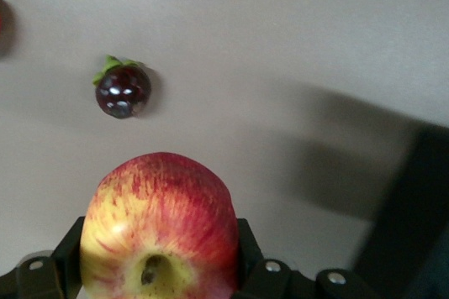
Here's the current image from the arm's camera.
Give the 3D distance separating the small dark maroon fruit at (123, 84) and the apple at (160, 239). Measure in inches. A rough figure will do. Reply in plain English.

The direct distance between the small dark maroon fruit at (123, 84) and the apple at (160, 239) works out to 9 inches.

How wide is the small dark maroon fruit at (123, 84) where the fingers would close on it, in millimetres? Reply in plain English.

Width-wise, the small dark maroon fruit at (123, 84) comes in at 62 millimetres.

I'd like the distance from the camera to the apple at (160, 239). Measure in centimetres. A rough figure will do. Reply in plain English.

The distance between the lens and the apple at (160, 239) is 12 centimetres.

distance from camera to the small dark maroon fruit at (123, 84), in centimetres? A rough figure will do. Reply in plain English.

The small dark maroon fruit at (123, 84) has a depth from the camera of 34 centimetres.

